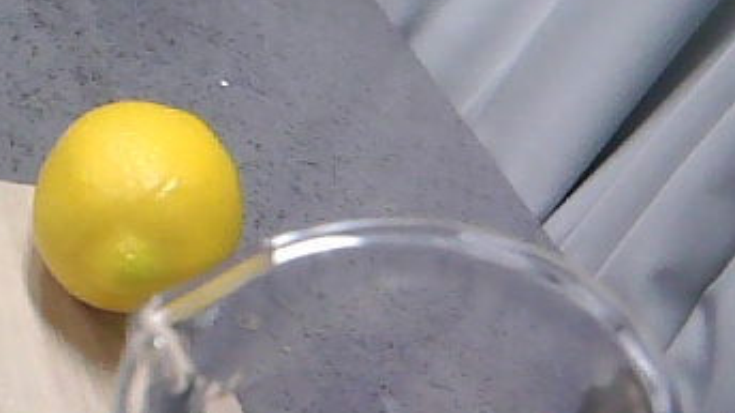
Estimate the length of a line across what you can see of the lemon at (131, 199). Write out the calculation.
True span ≈ 6.5 cm
Opposite edges: (37, 249), (226, 149)
Span in pixels = √((226 - 37)² + (249 - 149)²) = 214 px
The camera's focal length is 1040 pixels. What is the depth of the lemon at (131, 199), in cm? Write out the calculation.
Depth = focal length · true span / span in pixels = 1040 · 6.5 / 214 = 31.6 cm
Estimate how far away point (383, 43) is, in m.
0.739
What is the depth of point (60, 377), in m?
0.316
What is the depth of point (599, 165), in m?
0.672
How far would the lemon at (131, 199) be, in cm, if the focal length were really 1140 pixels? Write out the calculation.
Depth = focal length · true span / span in pixels = 1140 · 6.5 / 214 = 34.6 cm
